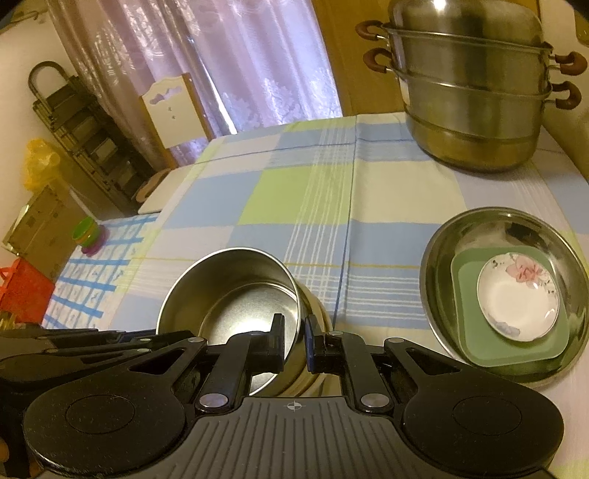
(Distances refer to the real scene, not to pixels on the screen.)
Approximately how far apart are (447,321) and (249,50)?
5.143 feet

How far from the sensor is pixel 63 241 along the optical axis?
1172mm

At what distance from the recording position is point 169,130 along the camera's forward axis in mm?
1347

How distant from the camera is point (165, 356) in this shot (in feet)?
0.258

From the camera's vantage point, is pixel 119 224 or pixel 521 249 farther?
pixel 119 224

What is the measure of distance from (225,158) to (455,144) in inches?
19.21

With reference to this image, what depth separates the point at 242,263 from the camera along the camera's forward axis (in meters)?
0.197

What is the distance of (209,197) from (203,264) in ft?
1.187

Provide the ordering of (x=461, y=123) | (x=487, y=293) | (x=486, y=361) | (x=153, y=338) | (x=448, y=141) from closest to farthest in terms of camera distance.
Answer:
1. (x=153, y=338)
2. (x=486, y=361)
3. (x=487, y=293)
4. (x=461, y=123)
5. (x=448, y=141)

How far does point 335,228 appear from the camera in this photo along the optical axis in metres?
0.374

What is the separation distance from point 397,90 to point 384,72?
15.0 centimetres

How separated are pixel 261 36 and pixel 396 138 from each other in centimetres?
118.8

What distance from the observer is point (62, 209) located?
3.759ft

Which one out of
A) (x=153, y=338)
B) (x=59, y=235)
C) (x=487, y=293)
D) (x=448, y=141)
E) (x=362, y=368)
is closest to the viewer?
(x=362, y=368)

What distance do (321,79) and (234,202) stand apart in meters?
1.197

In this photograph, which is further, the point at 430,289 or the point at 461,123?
the point at 461,123

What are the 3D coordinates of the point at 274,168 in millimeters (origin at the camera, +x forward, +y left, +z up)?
(517, 36, 165)

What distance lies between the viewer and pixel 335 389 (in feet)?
0.707

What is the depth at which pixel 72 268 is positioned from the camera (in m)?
1.116

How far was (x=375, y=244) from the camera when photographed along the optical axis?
0.337 metres

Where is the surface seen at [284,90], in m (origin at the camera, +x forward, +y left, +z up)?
(1.373, 0.052, 0.932)

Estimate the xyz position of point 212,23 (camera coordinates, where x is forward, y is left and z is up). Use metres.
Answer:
(1.063, 0.440, 1.259)

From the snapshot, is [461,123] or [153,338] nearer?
[153,338]
